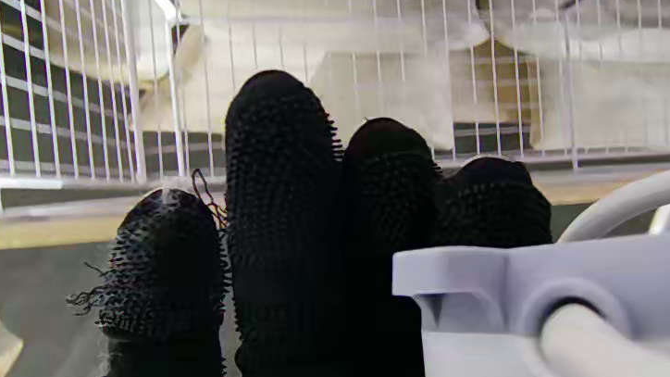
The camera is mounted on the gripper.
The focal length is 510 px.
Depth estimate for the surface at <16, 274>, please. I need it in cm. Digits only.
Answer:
71.2
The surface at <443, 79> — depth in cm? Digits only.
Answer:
74.8
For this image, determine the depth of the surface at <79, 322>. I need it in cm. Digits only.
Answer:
72.3
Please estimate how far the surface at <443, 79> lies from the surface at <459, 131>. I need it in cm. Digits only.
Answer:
8.2
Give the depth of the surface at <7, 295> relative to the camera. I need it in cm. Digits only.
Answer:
71.0
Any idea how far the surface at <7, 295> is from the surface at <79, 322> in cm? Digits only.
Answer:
8.8
